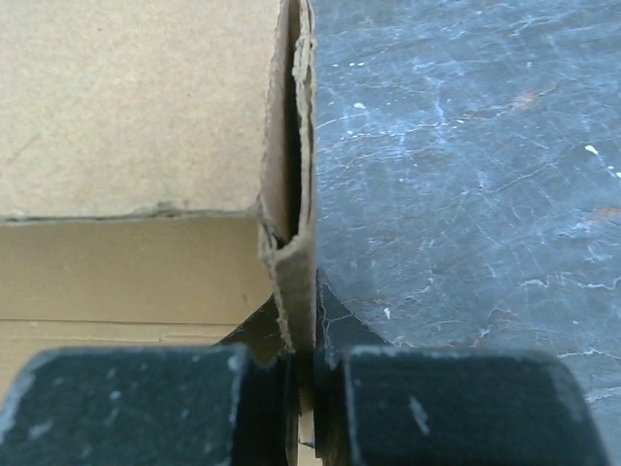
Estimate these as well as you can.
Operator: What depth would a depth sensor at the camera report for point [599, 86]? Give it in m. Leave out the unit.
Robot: 0.271
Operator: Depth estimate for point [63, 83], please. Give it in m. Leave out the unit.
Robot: 0.067
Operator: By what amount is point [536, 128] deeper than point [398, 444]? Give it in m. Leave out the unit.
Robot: 0.232
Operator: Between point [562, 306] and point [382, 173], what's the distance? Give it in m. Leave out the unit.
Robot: 0.133
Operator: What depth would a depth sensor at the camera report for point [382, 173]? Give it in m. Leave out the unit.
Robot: 0.261
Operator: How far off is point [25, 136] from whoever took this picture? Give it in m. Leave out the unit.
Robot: 0.062
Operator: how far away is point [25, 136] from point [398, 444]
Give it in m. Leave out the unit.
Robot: 0.071
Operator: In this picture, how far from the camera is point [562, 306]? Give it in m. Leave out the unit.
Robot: 0.208
